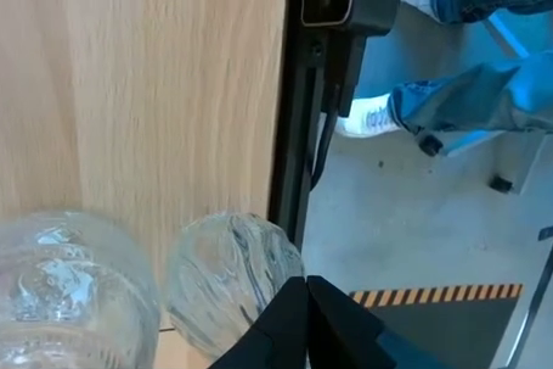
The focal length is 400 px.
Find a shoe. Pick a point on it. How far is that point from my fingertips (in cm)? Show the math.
Where the fingertips would meet: pixel (302, 292), depth ≈ 11.0 cm
Shoe: pixel (368, 122), depth ≈ 110.5 cm
Forward = object depth - fingertip depth = 110.5 - 11.0 = 99.5 cm
Right of the fingertips ≈ 27.9 cm
Down from the fingertips ≈ -30.2 cm
Distance = √(forward² + right² + down²) = √(99.5² + 27.9² + (-30.2)²) = 107.7 cm
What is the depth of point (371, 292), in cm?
142.0
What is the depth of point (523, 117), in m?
0.712
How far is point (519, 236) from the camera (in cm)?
157.5
